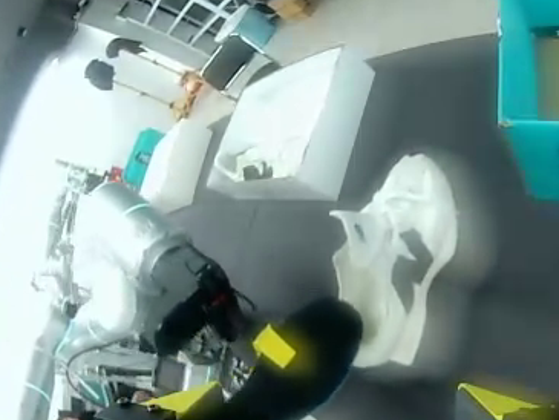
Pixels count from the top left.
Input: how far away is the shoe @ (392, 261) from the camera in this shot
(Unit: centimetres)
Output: Roughly 34.0 cm
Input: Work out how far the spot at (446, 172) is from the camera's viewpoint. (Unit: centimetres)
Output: Roughly 41.1 cm
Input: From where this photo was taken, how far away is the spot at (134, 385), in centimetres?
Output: Roughly 209.4 cm
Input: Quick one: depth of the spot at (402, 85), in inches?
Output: Roughly 21.1 in
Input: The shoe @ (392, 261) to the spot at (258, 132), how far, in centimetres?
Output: Roughly 57.3 cm
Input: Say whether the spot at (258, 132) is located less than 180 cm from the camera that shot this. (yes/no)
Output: Yes
